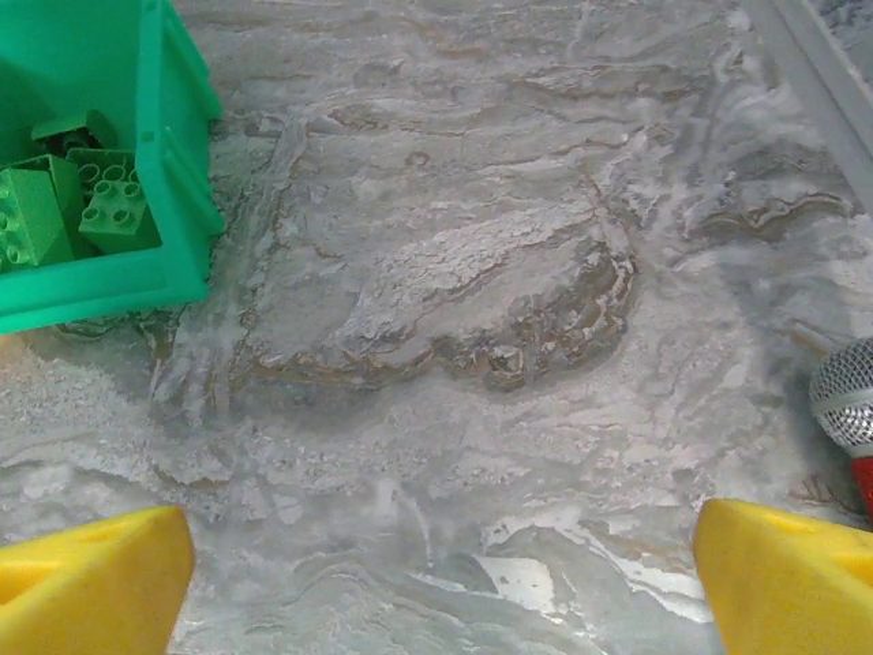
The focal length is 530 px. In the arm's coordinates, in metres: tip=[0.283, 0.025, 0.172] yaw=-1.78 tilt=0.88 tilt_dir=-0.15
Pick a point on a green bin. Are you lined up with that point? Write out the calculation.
Green bin: pixel (176, 176)
Where the gripper would land if lowered vertically: (474, 557)
Offset right in the picture ≈ -0.123 m
Offset up in the picture ≈ 0.158 m
Picture right, in the arm's axes = (cos(yaw), sin(yaw)) = (cos(-1.78), sin(-1.78)) = (-0.208, -0.978)
Picture up, in the arm's axes = (-sin(yaw), cos(yaw)) = (0.978, -0.208)
Move = offset right × picture right + offset up × picture up = -0.123 × (-0.208, -0.978) + 0.158 × (0.978, -0.208) = (0.180, 0.087) m
New position = tip + move = (0.283, 0.025) + (0.180, 0.087) = (0.463, 0.112) m
Length of the move = √(0.180² + 0.087²) = 0.200 m
Lined up (within 0.02 m)? 0.200 ≥ 0.02, so no
